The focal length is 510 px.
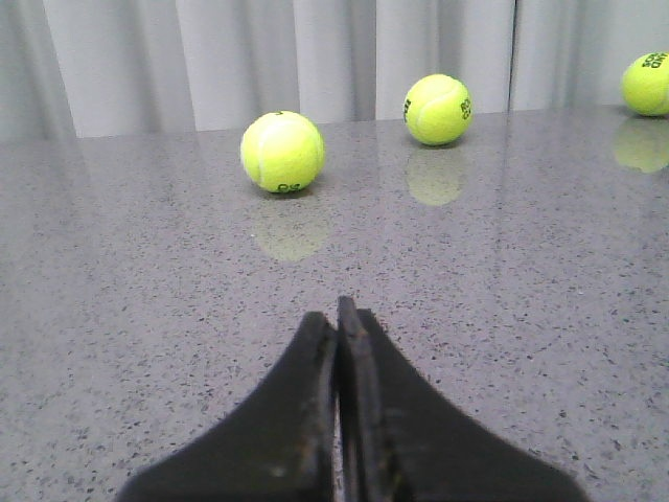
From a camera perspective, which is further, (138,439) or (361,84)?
(361,84)

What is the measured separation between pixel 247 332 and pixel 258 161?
178 mm

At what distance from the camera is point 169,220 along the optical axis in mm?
397

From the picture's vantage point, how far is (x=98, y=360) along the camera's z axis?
247mm

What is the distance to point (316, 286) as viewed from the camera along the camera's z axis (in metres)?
0.292

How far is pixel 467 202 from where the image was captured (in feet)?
1.264

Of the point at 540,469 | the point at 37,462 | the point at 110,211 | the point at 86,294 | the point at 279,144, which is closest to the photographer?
the point at 540,469

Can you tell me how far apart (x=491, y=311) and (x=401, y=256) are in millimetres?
73

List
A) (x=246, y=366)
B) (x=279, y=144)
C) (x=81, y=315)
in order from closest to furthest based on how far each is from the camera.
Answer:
1. (x=246, y=366)
2. (x=81, y=315)
3. (x=279, y=144)

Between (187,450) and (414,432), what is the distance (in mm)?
29

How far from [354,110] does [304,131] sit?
0.267 meters

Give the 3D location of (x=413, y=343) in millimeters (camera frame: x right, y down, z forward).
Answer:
(36, 54, 239)

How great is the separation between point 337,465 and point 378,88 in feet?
1.814

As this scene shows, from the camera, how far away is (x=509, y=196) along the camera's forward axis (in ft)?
1.278

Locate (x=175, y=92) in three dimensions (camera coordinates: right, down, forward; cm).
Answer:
(-20.3, -17.1, 65.2)

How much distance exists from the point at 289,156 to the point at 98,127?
0.382 meters

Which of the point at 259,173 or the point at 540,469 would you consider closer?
the point at 540,469

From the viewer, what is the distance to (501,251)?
1.028 feet

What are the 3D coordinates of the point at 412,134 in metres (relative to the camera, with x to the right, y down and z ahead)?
(0.078, -0.095, 0.522)

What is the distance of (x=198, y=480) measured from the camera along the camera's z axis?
56 millimetres

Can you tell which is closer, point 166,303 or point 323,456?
point 323,456

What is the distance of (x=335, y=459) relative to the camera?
5.52 inches

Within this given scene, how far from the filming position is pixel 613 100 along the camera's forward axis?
0.642 metres
